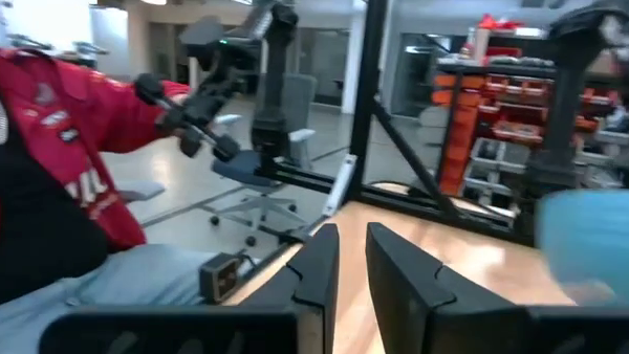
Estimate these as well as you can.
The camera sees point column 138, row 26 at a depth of 4.67 m.
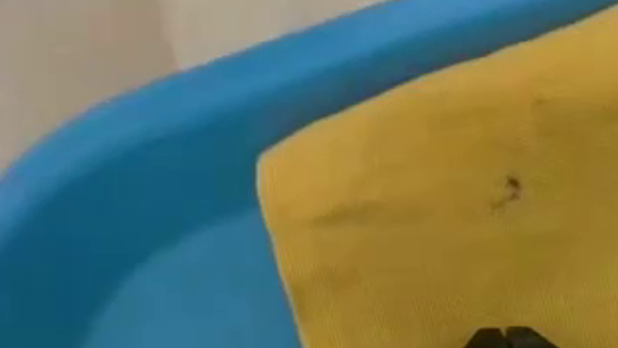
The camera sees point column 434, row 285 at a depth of 0.11 m.
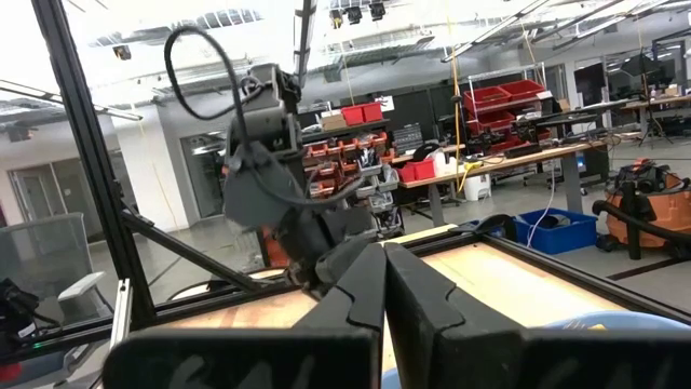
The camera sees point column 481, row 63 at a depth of 4.87 m.
